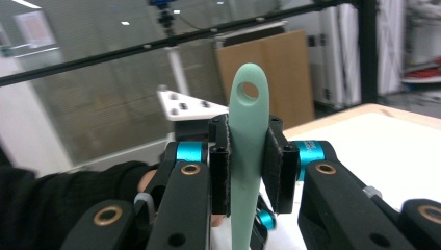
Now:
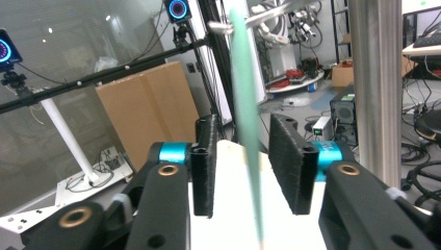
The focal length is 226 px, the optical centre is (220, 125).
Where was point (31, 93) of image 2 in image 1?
[175, 34]
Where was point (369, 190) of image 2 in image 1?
on the gripper
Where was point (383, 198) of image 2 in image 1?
on the gripper
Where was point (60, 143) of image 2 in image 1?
hidden
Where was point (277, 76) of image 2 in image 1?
[419, 63]
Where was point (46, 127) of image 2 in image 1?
[168, 83]
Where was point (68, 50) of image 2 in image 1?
[196, 15]
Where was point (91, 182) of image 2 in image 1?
hidden
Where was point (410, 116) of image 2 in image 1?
out of view
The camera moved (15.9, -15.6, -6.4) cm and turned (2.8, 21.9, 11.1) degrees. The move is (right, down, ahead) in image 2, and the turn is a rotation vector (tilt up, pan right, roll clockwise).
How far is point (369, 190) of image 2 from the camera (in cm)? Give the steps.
Match in image 1: it moves with the camera, so can't triangulate
Estimated depth ≈ 6.0 cm
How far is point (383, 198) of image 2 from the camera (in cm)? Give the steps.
Match in image 1: it moves with the camera, so can't triangulate
Estimated depth ≈ 5.7 cm
